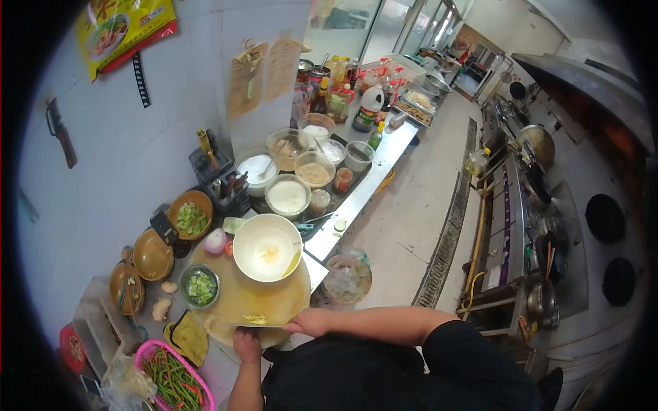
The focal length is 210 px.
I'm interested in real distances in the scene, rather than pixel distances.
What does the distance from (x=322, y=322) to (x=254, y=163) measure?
597mm

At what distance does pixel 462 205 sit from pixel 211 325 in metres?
2.60

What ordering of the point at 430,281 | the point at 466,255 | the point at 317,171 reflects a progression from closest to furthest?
the point at 317,171 < the point at 430,281 < the point at 466,255

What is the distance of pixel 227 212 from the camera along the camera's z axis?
650 mm

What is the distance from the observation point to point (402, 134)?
1255 millimetres

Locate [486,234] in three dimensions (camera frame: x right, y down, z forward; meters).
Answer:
(1.737, 0.361, 2.033)

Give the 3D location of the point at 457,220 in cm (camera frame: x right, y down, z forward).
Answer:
(131.1, 18.0, 208.5)

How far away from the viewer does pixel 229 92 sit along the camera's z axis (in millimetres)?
491

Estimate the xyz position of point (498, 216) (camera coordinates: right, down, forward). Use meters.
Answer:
(1.552, 0.120, 1.627)

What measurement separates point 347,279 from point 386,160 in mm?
750

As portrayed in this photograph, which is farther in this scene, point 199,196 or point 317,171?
point 317,171

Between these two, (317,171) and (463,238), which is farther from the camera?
(463,238)

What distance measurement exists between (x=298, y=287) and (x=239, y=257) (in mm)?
208

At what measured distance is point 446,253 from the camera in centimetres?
182.4

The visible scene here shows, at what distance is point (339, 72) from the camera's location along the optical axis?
1057 mm

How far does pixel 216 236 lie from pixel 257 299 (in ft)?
0.78

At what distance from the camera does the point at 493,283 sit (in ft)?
3.93

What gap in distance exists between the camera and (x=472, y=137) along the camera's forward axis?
10.948 ft

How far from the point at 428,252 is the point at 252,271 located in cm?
163.5

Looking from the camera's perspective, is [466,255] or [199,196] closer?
[199,196]

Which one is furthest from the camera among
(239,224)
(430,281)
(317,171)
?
(430,281)

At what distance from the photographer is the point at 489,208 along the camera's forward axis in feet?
7.39

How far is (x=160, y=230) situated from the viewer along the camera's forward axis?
50.6 cm
